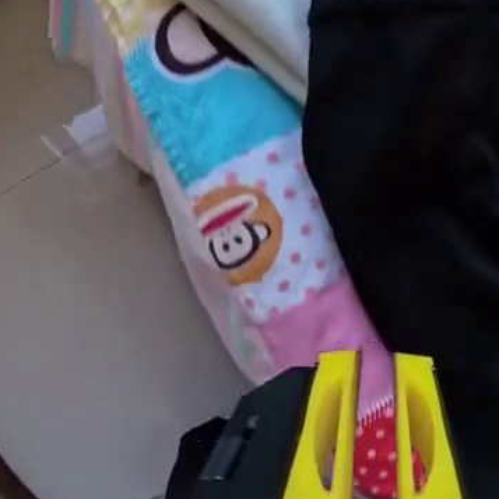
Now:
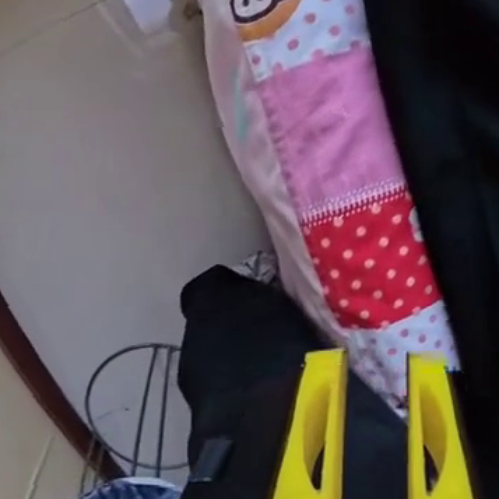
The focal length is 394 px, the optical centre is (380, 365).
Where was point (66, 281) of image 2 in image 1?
[76, 450]
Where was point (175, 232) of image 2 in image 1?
[173, 387]
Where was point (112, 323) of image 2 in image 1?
[130, 481]
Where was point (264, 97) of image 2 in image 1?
[265, 334]
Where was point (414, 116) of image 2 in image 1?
[408, 325]
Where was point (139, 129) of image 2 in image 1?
[115, 293]
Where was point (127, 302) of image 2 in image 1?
[141, 460]
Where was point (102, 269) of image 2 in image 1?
[109, 433]
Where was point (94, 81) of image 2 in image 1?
[60, 251]
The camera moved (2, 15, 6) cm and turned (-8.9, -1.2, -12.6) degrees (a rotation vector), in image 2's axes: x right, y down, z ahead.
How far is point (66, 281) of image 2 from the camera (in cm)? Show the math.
Same point in image 1: (76, 450)
Lens distortion: too large to triangulate
Depth ≈ 94.4 cm
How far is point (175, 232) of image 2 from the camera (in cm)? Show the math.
Same point in image 1: (173, 387)
Lens distortion: too large to triangulate
Depth ≈ 101.4 cm
